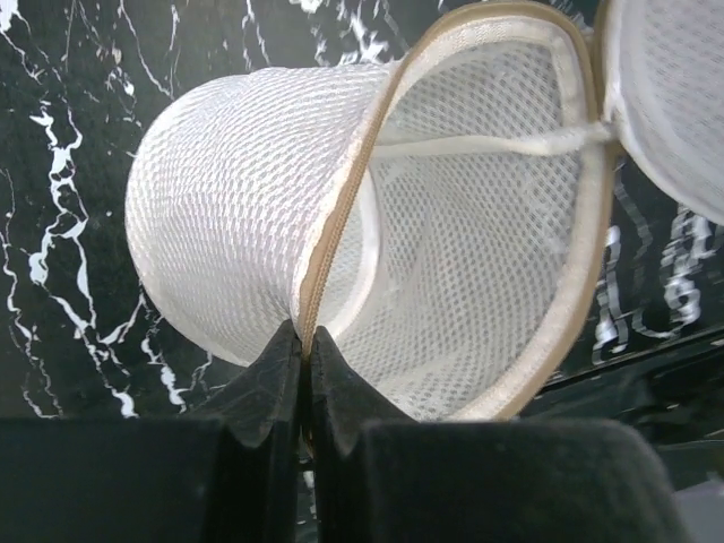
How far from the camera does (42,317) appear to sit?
0.987 ft

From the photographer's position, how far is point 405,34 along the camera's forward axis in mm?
348

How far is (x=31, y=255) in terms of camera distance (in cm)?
29.5

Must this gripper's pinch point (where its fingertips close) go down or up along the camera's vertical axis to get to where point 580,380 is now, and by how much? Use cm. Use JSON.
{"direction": "down", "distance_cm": 7.1}

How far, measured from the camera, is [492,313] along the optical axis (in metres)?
0.227

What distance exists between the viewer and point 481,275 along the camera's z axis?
23.1 centimetres

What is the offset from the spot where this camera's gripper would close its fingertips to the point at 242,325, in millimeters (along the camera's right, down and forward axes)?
(-23, -1, 14)

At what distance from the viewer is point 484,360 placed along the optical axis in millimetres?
219

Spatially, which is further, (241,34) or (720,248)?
(720,248)

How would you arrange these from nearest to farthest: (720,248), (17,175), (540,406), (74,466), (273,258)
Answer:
(74,466) → (273,258) → (17,175) → (540,406) → (720,248)

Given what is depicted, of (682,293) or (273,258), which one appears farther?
(682,293)

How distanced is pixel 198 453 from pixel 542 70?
20.4 cm

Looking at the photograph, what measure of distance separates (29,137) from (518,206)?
0.957ft

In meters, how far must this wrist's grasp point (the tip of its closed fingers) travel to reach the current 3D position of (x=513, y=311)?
0.115

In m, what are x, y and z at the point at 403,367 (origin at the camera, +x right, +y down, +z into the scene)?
(0.018, 0.043, 0.221)

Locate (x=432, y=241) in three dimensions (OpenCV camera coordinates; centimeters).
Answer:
(3.3, -1.4, 23.8)

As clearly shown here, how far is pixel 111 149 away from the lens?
303 mm

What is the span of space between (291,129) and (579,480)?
13.1cm

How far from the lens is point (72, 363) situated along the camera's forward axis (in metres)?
0.309

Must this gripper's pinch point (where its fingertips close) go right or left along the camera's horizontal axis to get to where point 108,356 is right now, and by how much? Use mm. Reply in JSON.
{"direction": "left", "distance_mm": 155}

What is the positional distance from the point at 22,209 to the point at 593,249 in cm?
32.7

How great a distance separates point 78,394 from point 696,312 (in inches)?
19.49

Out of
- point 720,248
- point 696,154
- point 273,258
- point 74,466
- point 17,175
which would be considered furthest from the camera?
point 720,248

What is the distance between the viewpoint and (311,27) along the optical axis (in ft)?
1.083

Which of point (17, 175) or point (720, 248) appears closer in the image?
point (17, 175)

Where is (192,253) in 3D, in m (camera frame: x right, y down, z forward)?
(-0.060, -0.006, 0.168)

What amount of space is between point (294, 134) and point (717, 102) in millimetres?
151
